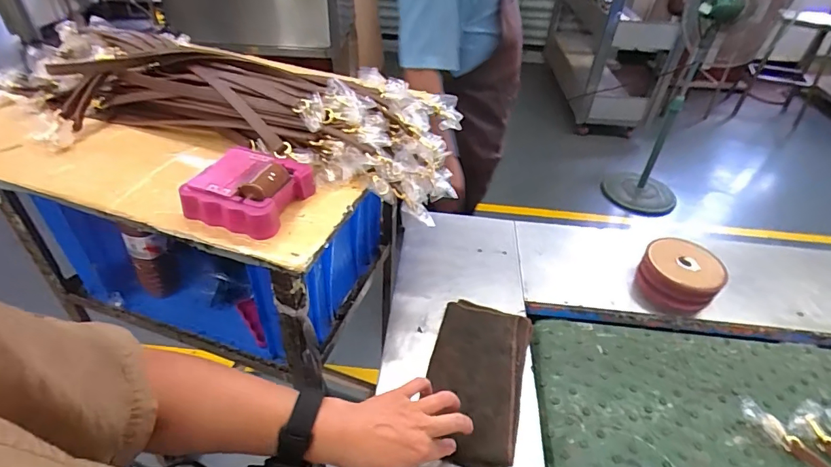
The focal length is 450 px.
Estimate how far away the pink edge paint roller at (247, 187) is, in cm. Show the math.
Endpoints: (179, 191), (315, 186)
True size ≈ 15.5 cm
Apparent size = √((315 - 179)² + (191 - 186)²) = 136 px
Depth = focal length × true size / apparent size = 450 × 15.5 / 136 = 51.3 cm
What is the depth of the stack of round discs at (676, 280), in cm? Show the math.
Endpoints: (634, 277), (728, 277)
True size ≈ 15.9 cm
Apparent size = 728 - 634 = 94 px
Depth = focal length × true size / apparent size = 450 × 15.9 / 94 = 76.1 cm
